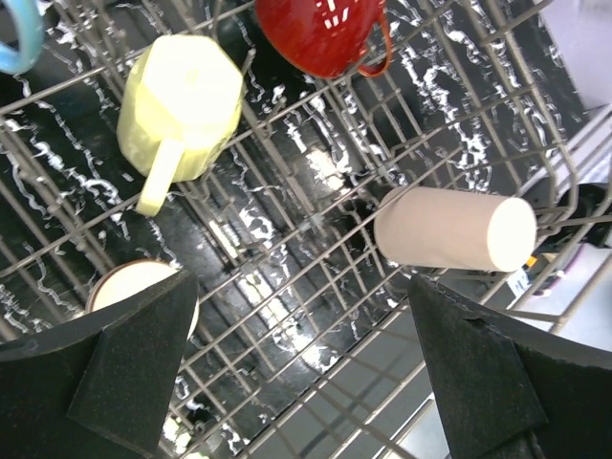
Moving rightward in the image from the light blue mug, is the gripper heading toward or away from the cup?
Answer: toward
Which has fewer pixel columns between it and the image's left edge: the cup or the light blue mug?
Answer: the light blue mug
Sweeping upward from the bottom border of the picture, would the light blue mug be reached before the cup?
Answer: no
